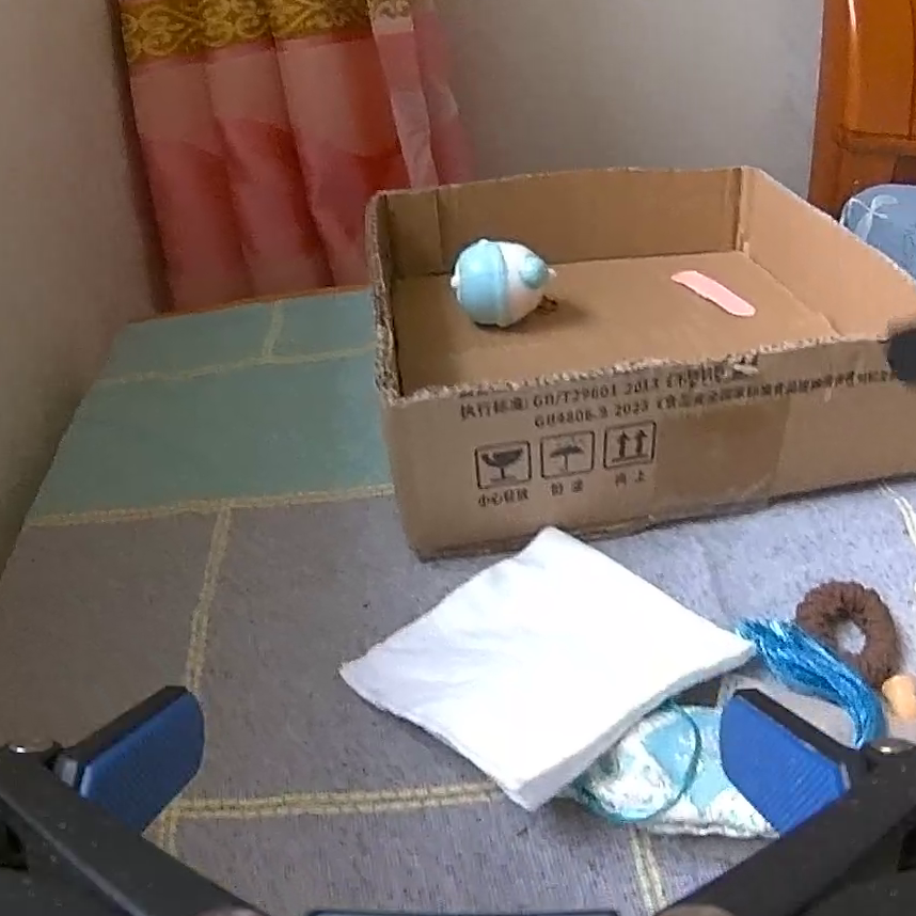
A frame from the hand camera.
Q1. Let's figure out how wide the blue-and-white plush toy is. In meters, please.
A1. 0.049 meters

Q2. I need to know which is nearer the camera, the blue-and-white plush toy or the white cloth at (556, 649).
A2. The white cloth

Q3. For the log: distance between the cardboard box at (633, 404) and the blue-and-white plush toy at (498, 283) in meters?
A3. 0.151 meters

